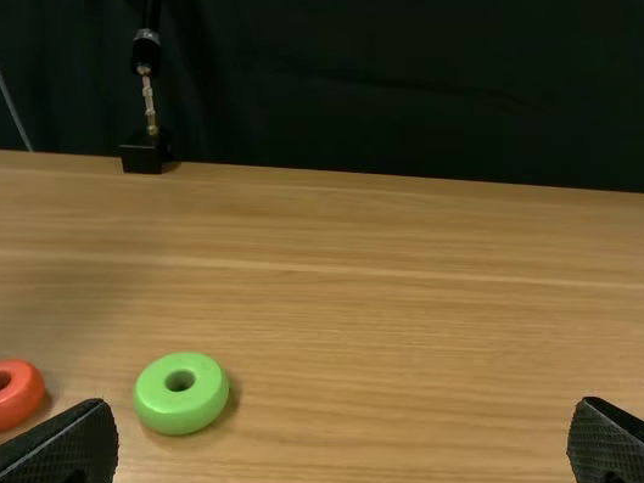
Is pixel (552, 257) less than 10 inches out from the lens? Yes or no?
Answer: No
If I'm looking through this camera, how far away is pixel (466, 102)?
Answer: 26.0 inches
What distance is pixel (55, 222) from the camera at?
Answer: 18.4 inches
So which is further, pixel (362, 350) or pixel (4, 18)?
Answer: Pixel (4, 18)
Tell me the distance from the viewpoint to pixel (343, 50).
Answer: 25.2 inches
Estimate depth: pixel (205, 105).
Answer: 27.1 inches
